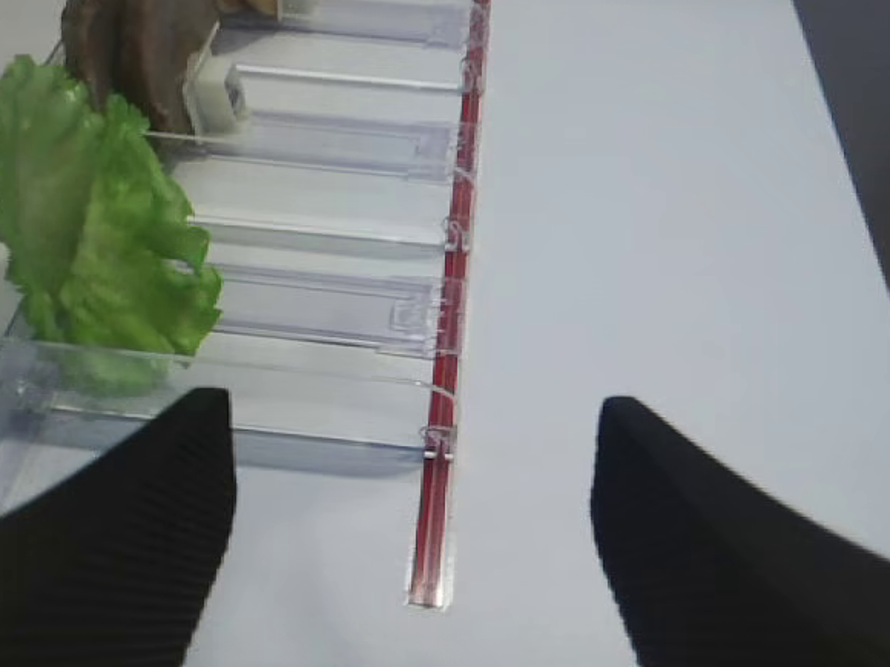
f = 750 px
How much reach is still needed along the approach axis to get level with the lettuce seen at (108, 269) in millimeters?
158 millimeters
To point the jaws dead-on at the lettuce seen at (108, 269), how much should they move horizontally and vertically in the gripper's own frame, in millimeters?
left by 117 millimeters, down by 33 millimeters
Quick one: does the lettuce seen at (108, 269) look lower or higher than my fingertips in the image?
higher
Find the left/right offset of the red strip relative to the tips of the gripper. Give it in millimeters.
right by 4 millimeters
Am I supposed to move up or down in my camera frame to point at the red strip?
down
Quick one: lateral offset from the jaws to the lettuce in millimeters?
left by 117 millimeters
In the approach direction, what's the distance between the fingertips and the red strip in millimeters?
123 millimeters
